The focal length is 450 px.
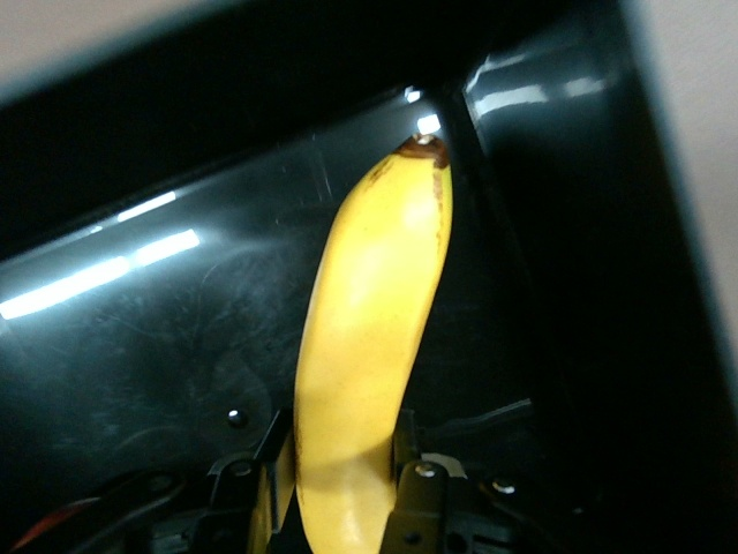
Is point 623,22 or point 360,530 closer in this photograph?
point 623,22

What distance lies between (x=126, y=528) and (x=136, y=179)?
13.2 cm

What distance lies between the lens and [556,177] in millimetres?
154

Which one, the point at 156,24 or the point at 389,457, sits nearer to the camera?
the point at 156,24

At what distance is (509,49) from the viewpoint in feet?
0.50

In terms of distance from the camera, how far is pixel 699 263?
12.6 centimetres

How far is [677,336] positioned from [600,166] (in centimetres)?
5.5

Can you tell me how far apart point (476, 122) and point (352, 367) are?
12.1cm

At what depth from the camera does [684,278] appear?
0.12 metres

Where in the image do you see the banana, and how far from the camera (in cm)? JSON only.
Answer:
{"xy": [370, 336], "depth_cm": 12.5}

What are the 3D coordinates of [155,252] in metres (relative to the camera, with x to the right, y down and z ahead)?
(-0.095, -0.013, 0.195)

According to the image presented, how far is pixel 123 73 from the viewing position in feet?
0.36

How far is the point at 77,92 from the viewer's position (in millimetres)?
110

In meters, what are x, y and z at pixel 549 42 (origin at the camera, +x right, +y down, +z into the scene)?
(0.052, -0.070, 0.130)

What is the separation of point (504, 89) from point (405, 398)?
137 mm

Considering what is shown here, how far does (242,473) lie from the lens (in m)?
0.12

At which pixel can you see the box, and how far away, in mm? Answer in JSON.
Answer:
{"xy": [140, 345], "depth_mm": 201}

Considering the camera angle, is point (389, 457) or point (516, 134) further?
point (516, 134)

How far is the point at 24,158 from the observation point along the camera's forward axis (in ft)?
0.43
